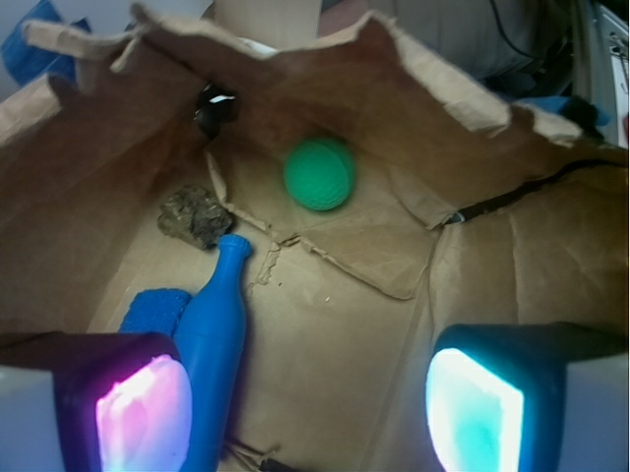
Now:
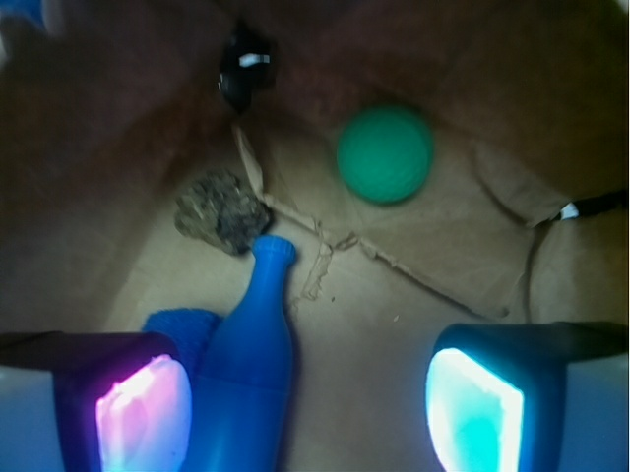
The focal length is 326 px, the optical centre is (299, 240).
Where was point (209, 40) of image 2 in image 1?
[187, 94]
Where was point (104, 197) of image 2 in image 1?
[103, 203]
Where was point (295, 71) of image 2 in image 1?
[253, 110]
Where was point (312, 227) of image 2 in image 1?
[263, 228]
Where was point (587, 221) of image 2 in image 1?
[469, 224]
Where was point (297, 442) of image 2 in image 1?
[250, 392]
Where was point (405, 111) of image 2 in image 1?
[332, 143]
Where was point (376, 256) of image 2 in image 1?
[311, 250]
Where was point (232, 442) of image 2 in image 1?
[198, 380]
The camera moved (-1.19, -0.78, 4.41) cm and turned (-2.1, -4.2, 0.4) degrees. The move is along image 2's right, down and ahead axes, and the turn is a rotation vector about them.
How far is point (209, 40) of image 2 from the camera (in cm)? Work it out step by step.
Match in image 1: (187, 94)
Lens distortion: too large to triangulate
Depth by eye ~ 9.7 cm
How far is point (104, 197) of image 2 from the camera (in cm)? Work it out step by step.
Match in image 1: (103, 203)
Lens distortion: small
Without the rotation = (103, 203) rotated by (2.1, 4.2, -0.4) degrees = (133, 194)
Disparity in x = 133 - 104 = 29 px
Pixels from centre = 133 - 299 = -166 px
Depth = (focal length * move right - pixels from centre * move ahead) / disparity = (326 * (-1.19) - (-166) * 4.41) / 29 = (-387.94 - (-732.06)) / 29 = 344.12 / 29 = 11.9 cm
